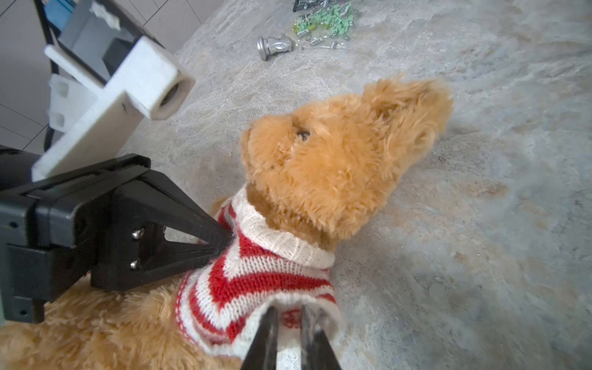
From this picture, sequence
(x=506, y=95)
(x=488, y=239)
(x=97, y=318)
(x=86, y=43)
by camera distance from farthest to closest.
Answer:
(x=506, y=95), (x=488, y=239), (x=97, y=318), (x=86, y=43)

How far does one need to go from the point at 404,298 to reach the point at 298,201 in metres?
0.123

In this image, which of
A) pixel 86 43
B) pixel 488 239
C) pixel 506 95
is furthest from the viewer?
pixel 506 95

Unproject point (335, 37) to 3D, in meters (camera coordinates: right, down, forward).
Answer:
(0.071, -0.215, 0.295)

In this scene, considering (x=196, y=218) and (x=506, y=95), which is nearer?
(x=196, y=218)

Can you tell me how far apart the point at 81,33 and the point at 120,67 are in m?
0.021

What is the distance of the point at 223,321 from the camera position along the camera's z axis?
0.349 ft

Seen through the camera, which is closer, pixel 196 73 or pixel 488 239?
pixel 488 239

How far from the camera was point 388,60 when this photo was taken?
25.3 cm

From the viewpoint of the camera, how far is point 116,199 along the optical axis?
0.112m

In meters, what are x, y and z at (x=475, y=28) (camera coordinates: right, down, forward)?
(0.208, -0.175, 0.229)

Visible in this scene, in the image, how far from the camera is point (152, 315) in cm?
13.7

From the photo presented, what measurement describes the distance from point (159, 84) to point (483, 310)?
0.821ft

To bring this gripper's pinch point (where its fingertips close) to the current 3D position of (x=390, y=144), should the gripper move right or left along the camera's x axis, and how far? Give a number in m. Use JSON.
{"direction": "right", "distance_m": 0.066}

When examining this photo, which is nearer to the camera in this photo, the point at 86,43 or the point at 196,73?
the point at 86,43

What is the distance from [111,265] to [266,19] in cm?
41.9

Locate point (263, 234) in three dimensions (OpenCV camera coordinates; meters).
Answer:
(-0.013, 0.020, 0.124)

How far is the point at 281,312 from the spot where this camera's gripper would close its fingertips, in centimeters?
0.7

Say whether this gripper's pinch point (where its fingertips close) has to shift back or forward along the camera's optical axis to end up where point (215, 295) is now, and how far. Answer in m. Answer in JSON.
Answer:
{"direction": "forward", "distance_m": 0.021}

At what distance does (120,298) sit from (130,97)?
0.120m

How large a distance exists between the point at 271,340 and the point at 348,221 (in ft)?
0.258

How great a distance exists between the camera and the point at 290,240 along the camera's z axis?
0.405 feet

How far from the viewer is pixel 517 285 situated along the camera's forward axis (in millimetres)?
151

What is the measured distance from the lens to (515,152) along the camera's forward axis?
178 millimetres

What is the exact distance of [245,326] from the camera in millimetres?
99

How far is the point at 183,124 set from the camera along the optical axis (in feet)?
1.142

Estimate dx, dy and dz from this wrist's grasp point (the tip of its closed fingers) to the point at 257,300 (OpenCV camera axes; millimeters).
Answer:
(-13, -2, 12)
